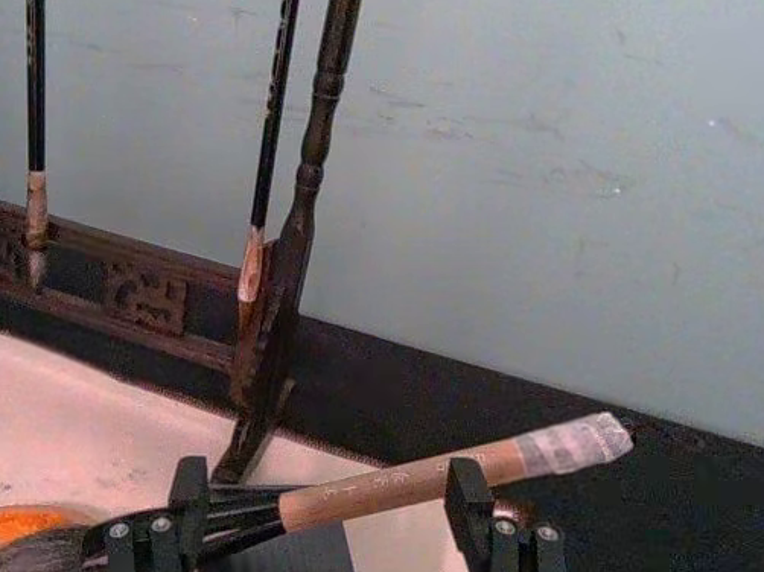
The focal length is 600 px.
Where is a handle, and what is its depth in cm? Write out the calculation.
Location: (586, 441)
Edges: (282, 519), (627, 432)
Apparent size = √((627 − 282)² + (519 − 432)²) = 356 px
Real size ≈ 11.4 cm
Distance from the camera = focal length × real size / apparent size = 600 × 11.4 / 356 = 19.2 cm
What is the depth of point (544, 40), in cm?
37.5
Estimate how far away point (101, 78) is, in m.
0.477
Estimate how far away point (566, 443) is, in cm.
18.6
